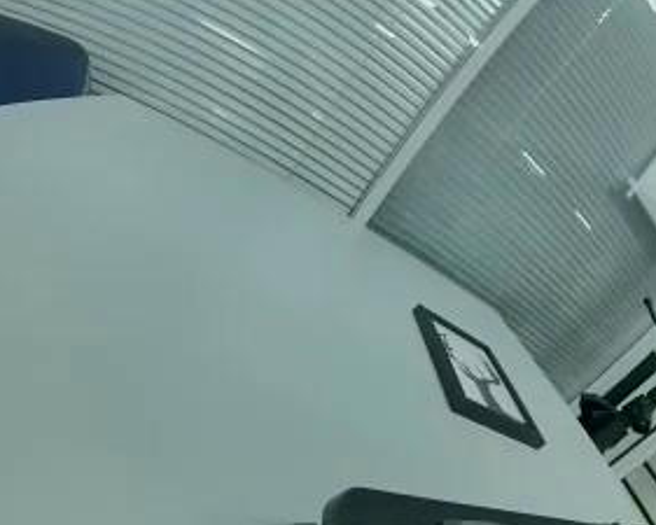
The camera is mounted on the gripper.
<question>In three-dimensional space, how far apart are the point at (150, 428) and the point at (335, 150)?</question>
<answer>660 millimeters</answer>
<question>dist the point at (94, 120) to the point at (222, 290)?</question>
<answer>377 millimeters</answer>
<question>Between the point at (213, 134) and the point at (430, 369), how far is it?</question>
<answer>611 millimeters</answer>
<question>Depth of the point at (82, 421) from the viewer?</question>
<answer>131 millimeters</answer>
